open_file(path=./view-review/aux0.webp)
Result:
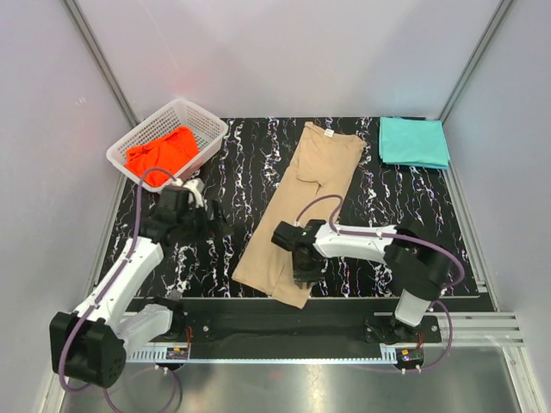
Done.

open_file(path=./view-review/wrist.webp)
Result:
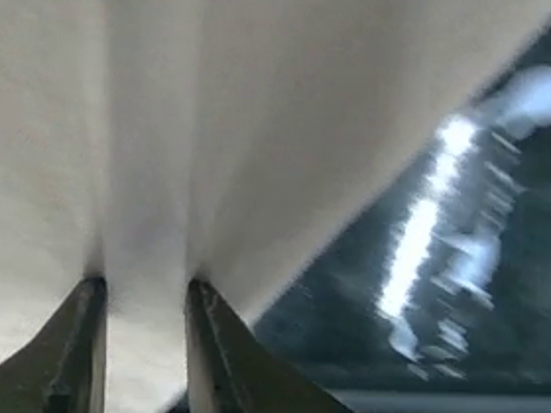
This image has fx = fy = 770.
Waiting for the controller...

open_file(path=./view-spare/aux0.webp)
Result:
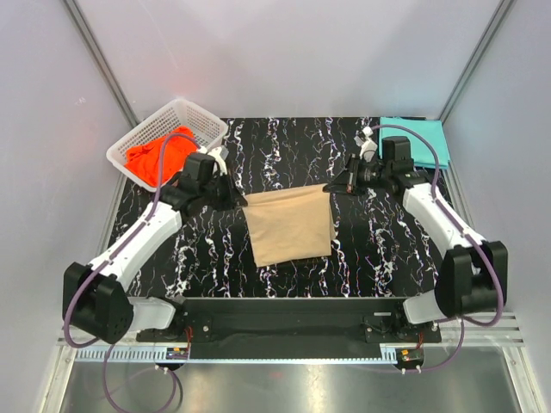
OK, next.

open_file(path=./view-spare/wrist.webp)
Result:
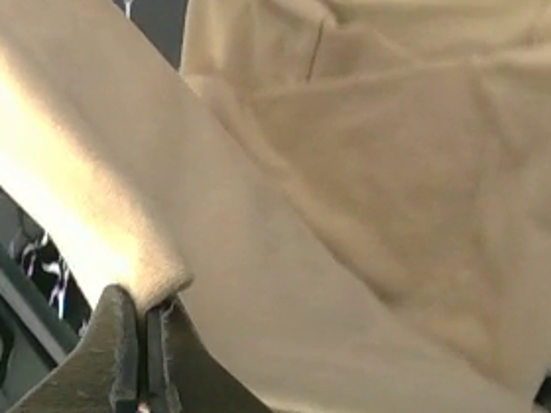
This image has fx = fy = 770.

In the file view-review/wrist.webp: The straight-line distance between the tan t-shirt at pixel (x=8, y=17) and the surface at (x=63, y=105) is 17 millimetres.
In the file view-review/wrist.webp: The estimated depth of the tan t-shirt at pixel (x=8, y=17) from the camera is 105 millimetres.
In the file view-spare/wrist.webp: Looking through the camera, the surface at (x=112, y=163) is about 164 millimetres away.
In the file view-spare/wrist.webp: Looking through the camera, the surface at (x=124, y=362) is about 101 millimetres away.
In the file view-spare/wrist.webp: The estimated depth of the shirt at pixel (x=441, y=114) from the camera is 326 millimetres.
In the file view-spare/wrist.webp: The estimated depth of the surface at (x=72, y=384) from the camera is 92 millimetres.
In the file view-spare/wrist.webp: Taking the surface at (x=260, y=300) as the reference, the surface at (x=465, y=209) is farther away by 88 millimetres.
